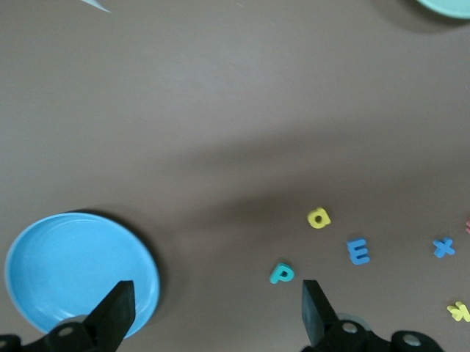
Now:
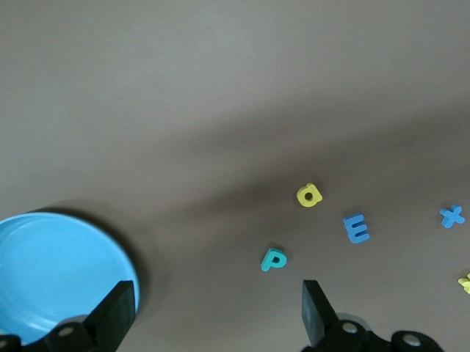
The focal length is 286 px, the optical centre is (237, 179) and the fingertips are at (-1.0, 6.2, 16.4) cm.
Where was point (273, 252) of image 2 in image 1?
[282, 266]
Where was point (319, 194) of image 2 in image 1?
[328, 218]
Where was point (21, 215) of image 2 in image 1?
[60, 214]
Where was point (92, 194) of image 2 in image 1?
[124, 200]
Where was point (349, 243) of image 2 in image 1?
[350, 264]
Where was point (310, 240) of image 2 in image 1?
[316, 259]
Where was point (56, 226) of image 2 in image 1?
[90, 227]
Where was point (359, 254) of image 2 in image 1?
[359, 276]
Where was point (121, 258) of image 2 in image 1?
[145, 260]
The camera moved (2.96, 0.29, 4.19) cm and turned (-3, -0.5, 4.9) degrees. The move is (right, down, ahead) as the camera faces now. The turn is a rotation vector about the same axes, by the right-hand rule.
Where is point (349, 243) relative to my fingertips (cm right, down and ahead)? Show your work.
Match in image 1: (350, 264)
Lens distortion: small
With the camera's turn undone = (350, 264) rotated by (3, 0.5, -4.9) degrees = (358, 238)
Disparity in x = 358 − 349 = 9 px, too small to triangulate
Depth ≈ 35.6 cm
Right of the camera ≈ 14.1 cm
Down from the camera ≈ 8.0 cm
Offset = (right, down, depth) − fingertips = (14.1, 8.0, 35.6) − (-1.0, 6.2, 16.4) = (15.1, 1.8, 19.2) cm
Between the fingers? no
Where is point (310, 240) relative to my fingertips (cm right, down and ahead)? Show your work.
Match in image 1: (316, 259)
Lens distortion: small
With the camera's turn undone = (316, 259) rotated by (3, 0.5, -4.9) degrees = (324, 236)
Disparity in x = 324 − 310 = 14 px
Pixels from centre = 324 − 237 = 87 px
Depth = (focal length × move right − pixels from centre × move ahead) / disparity = (286 × 2.96 − 87 × 4.19) / 14 = (846.56 − 364.53) / 14 = 482.03 / 14 = 34.4 cm
Right of the camera ≈ 8.8 cm
Down from the camera ≈ 7.5 cm
Offset = (right, down, depth) − fingertips = (8.8, 7.5, 34.4) − (-1.0, 6.2, 16.4) = (9.8, 1.3, 18.0) cm
Between the fingers? no
